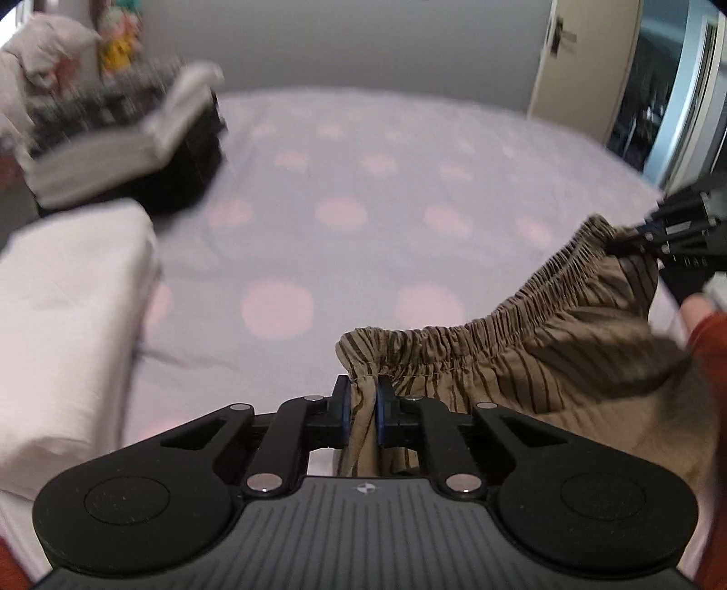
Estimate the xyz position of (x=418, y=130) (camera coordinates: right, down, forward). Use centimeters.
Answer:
(13.1, -41.4, 72.8)

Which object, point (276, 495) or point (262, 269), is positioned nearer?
point (276, 495)

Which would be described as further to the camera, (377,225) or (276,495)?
(377,225)

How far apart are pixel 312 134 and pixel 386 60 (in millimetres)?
1288

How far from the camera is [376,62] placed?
1478 millimetres

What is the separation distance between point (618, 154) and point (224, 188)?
4.52m

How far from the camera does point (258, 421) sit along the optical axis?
89 mm

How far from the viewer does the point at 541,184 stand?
59.0 centimetres

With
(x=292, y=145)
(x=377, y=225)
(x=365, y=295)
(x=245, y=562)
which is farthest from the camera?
(x=292, y=145)

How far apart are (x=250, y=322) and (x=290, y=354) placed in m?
0.05

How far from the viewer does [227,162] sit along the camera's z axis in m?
0.53

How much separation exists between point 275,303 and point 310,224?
135 millimetres

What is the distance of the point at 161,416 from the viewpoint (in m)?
0.23

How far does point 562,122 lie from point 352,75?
1423mm

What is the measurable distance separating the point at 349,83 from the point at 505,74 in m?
0.94

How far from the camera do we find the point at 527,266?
397 mm

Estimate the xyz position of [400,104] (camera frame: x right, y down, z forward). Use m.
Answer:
(0.111, -0.608, 0.906)

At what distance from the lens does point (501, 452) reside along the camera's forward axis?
0.226 feet

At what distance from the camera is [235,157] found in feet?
1.77

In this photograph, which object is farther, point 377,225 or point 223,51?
point 223,51

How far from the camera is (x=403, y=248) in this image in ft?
1.29

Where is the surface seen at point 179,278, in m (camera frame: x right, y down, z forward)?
(-0.205, -0.024, 0.329)

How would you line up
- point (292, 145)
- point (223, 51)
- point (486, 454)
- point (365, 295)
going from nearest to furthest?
point (486, 454) → point (365, 295) → point (292, 145) → point (223, 51)
